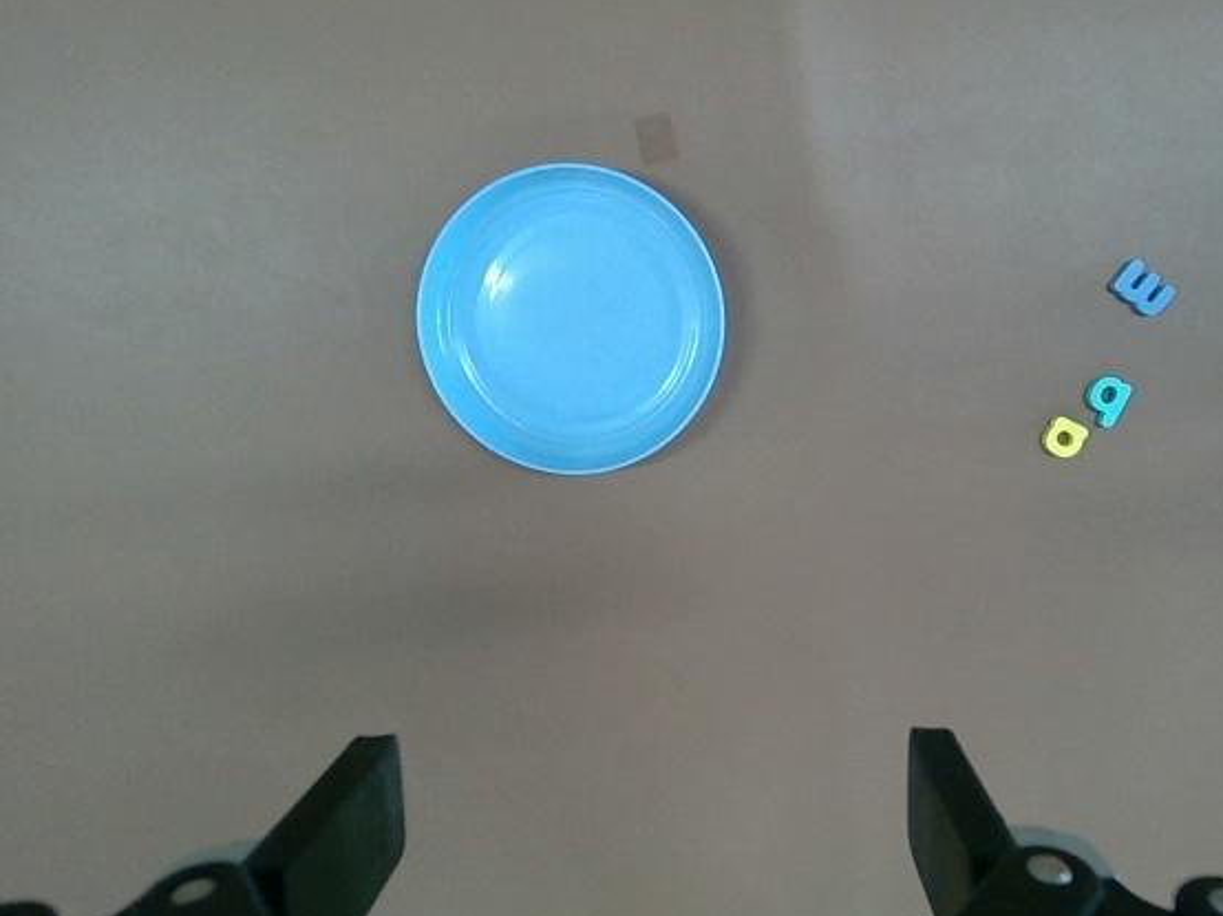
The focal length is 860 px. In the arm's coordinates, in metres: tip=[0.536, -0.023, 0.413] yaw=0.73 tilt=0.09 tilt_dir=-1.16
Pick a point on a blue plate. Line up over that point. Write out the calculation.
Blue plate: at (570, 310)
Where the gripper would land: (715, 408)
Gap right in the image: about -0.093 m
Gap up in the image: about 0.068 m
Image right, in the arm's axes = (cos(yaw), sin(yaw)) = (cos(0.73), sin(0.73)) = (0.745, 0.667)
Image up, in the arm's axes = (-sin(yaw), cos(yaw)) = (-0.667, 0.745)
Move = gap right * image right + gap up * image up = -0.093 * (0.745, 0.667) + 0.068 * (-0.667, 0.745) = (-0.115, -0.011) m
Goal = tip + move = (0.536, -0.023) + (-0.115, -0.011) = (0.421, -0.034) m
Distance to move = sqrt((-0.115)^2 + (-0.011)^2) = 0.116 m
Already lined up (within 0.02 m)? 0.116 >= 0.02, so no
